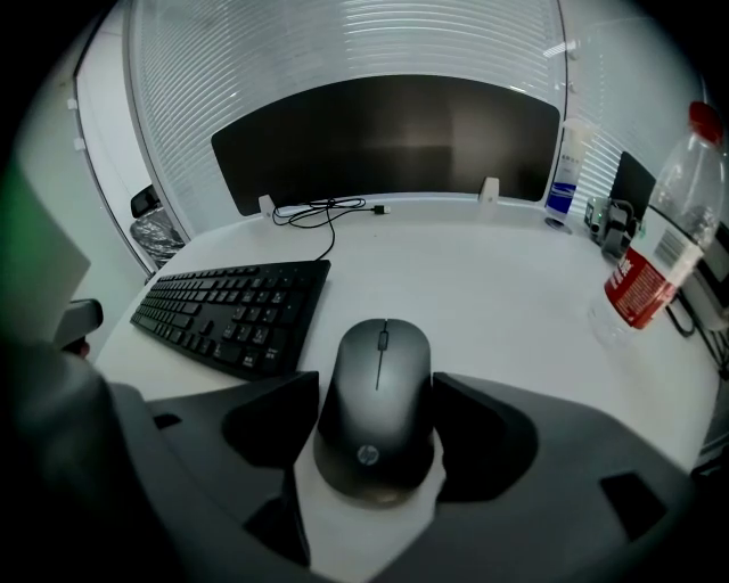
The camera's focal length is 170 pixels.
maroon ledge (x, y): not in view
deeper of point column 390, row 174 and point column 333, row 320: point column 390, row 174
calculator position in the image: not in the image
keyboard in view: yes
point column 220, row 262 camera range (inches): 11
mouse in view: yes
